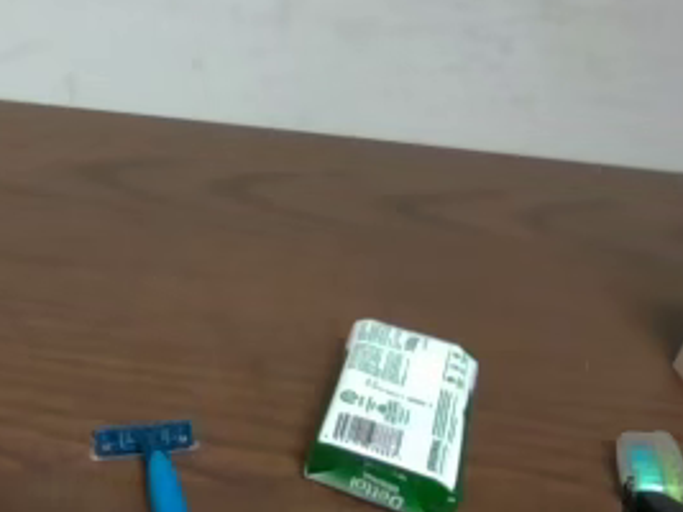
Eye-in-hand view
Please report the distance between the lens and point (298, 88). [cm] 61.4 centimeters
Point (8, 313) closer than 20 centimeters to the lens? no
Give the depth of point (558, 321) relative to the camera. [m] 0.476 meters
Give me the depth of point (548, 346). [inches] 17.8 inches
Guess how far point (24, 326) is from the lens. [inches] 14.7 inches
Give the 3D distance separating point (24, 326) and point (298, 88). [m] 0.310 meters
